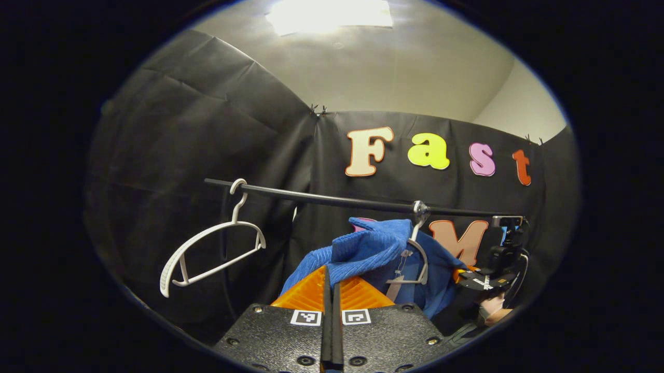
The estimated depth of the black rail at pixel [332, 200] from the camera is twenty-seven centimetres.
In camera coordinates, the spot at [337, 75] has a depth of ninety-six centimetres.
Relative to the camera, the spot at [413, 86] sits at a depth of eighty-eight centimetres.
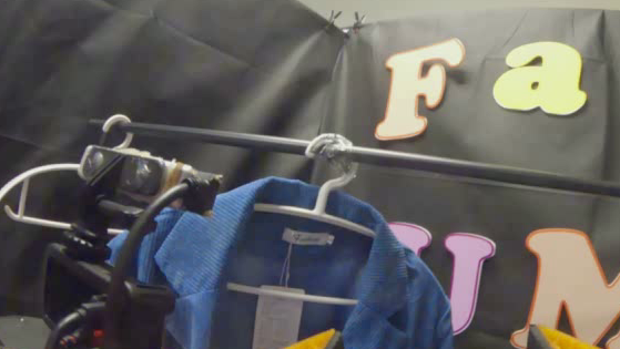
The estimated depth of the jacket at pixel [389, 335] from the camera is thirty-six centimetres.
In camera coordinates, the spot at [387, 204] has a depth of eighty-eight centimetres.
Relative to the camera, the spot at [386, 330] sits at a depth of thirty-seven centimetres.
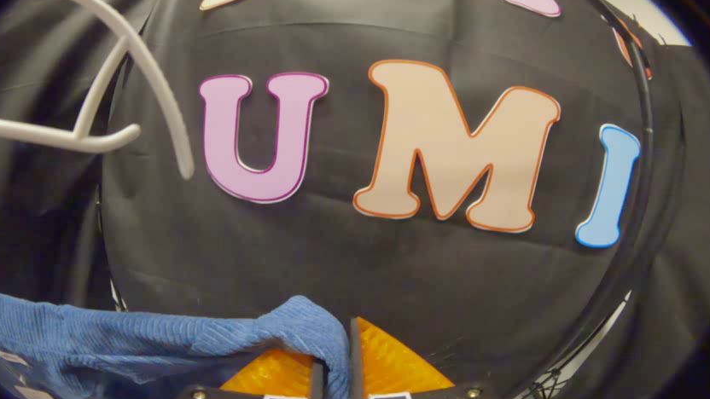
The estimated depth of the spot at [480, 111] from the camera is forty centimetres.
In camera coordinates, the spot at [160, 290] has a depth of fifty-one centimetres.
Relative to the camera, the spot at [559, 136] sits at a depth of thirty-nine centimetres.
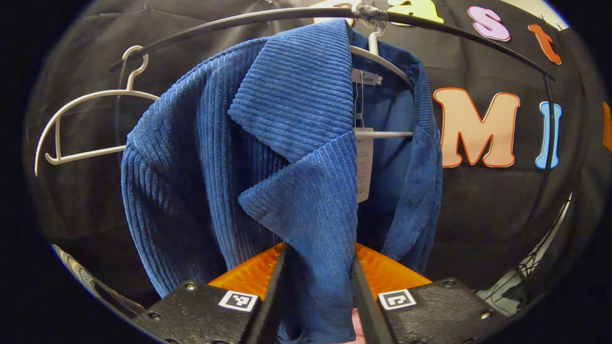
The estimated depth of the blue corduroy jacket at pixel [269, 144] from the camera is ten centimetres.
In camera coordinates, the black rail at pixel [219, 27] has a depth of sixteen centimetres.
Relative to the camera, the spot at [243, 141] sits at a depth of eleven centimetres.
